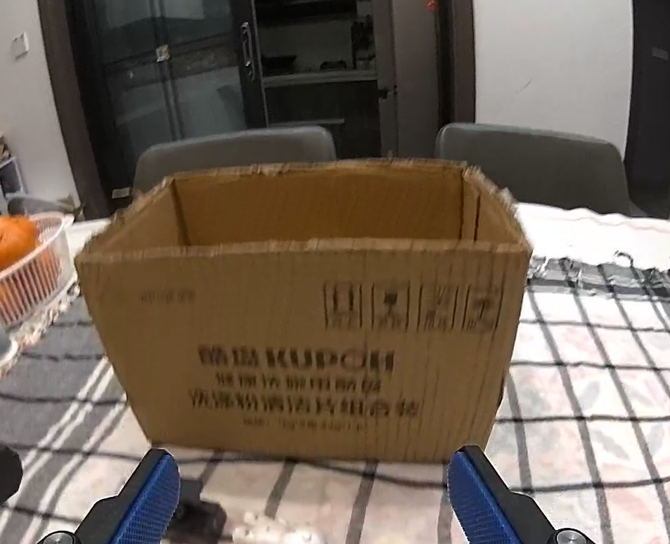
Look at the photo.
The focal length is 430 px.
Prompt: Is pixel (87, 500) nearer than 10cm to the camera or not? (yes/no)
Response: no

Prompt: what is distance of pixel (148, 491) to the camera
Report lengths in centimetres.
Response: I'd estimate 8.5cm.

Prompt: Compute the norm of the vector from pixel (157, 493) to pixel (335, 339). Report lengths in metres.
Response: Looks like 0.125m.

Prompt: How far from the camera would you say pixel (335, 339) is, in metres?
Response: Pixel (335, 339) sits about 0.204m away.

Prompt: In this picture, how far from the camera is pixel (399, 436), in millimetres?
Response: It's about 236mm away.

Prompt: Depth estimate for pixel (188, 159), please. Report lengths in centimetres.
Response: It's about 70.8cm away.

